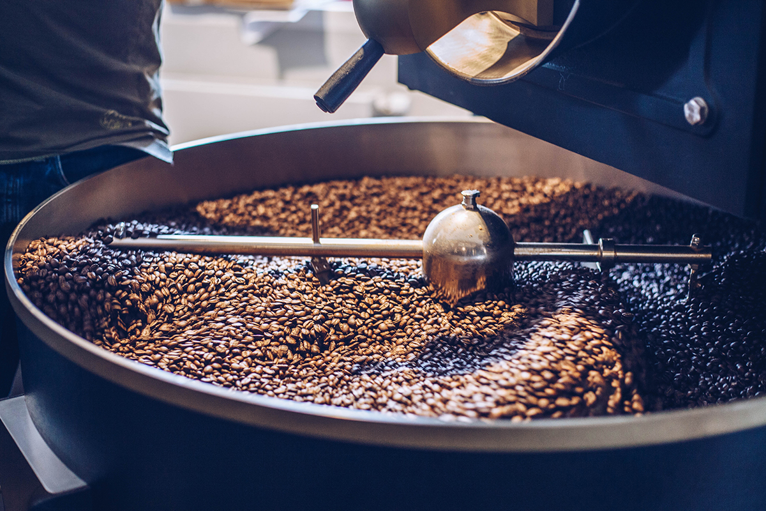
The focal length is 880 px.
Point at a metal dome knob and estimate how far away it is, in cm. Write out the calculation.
Pixel: (467, 250)
Endpoints: (449, 303), (478, 191)
Span in pixels = √((478 - 449)² + (303 - 191)²) = 116 px
True span ≈ 11.8 cm
Depth = focal length × true span / span in pixels = 880 × 11.8 / 116 = 89.5 cm
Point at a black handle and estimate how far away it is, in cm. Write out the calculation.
Pixel: (348, 76)
Endpoints: (320, 107), (379, 43)
Span in pixels = √((379 - 320)² + (107 - 43)²) = 87 px
True span ≈ 7.7 cm
Depth = focal length × true span / span in pixels = 880 × 7.7 / 87 = 77.9 cm
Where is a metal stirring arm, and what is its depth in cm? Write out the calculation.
Pixel: (442, 250)
Endpoints: (111, 245), (708, 254)
Span in pixels = √((708 - 111)² + (254 - 245)²) = 597 px
True span ≈ 61.2 cm
Depth = focal length × true span / span in pixels = 880 × 61.2 / 597 = 90.2 cm
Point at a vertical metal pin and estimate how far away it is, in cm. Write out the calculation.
Pixel: (315, 237)
Endpoints: (313, 204), (323, 284)
Span in pixels = √((323 - 313)² + (284 - 204)²) = 81 px
True span ≈ 8.9 cm
Depth = focal length × true span / span in pixels = 880 × 8.9 / 81 = 96.7 cm
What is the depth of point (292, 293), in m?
0.930
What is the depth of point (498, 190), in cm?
121.3
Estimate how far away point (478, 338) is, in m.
0.846
